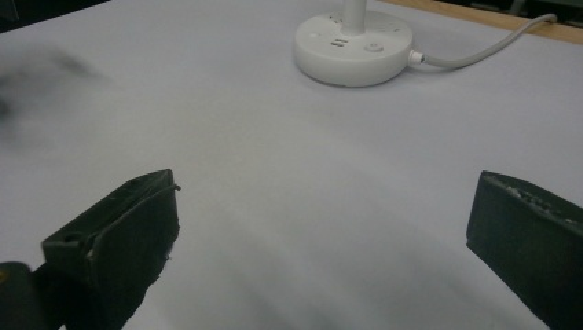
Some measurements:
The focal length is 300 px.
### The spot at pixel [189, 183] and the spot at pixel [81, 143]: which one is nearer to the camera?
the spot at pixel [189, 183]

### The spot at pixel [191, 94] or the spot at pixel [517, 168], which one's closer?
the spot at pixel [517, 168]

### what's the real distance the spot at pixel [189, 183] to the spot at pixel [523, 55]
34.3 centimeters

### Find the depth of the spot at pixel [304, 61].
28.1 centimeters

### More than 10 centimeters between the camera and the spot at pixel [76, 193]?
yes

